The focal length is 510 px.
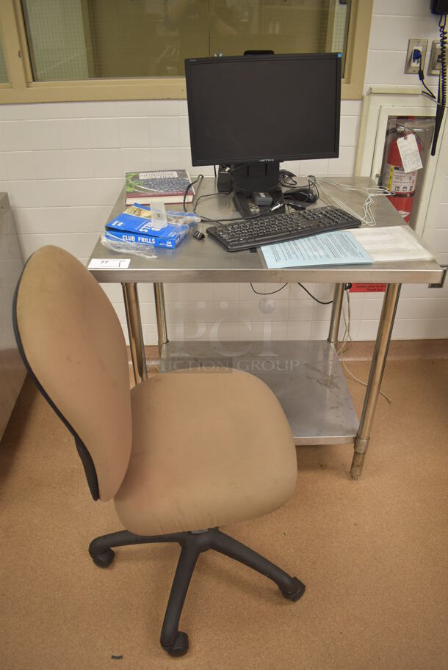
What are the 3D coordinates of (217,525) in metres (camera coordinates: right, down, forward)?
(-0.02, 0.42, 1.13)

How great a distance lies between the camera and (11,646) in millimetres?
1314

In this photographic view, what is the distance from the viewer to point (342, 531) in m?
1.61

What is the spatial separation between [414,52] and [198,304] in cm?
125

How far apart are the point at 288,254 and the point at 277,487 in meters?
0.59

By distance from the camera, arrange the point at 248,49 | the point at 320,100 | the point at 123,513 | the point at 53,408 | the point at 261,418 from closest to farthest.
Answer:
1. the point at 53,408
2. the point at 123,513
3. the point at 261,418
4. the point at 320,100
5. the point at 248,49

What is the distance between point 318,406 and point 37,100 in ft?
4.90

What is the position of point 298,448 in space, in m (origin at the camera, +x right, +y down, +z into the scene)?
(0.28, 0.43, 1.94)

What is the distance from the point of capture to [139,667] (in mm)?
1273

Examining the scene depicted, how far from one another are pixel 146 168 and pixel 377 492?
4.78ft

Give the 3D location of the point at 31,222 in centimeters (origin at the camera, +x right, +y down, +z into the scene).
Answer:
(-78, -45, 207)

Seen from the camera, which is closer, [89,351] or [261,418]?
[89,351]

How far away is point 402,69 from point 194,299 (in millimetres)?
1179

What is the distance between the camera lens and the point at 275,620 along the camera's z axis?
53.8 inches

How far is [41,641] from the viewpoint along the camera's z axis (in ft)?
4.35

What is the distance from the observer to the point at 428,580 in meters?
1.46

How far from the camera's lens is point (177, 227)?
145 cm

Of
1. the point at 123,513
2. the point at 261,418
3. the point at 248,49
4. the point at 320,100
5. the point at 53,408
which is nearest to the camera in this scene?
the point at 53,408

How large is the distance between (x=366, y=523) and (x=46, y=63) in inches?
76.5

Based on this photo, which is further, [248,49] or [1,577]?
[248,49]

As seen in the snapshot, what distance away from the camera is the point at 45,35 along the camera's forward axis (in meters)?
1.83

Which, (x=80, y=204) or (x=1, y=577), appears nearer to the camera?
(x=1, y=577)

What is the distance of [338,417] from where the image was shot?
1819 mm
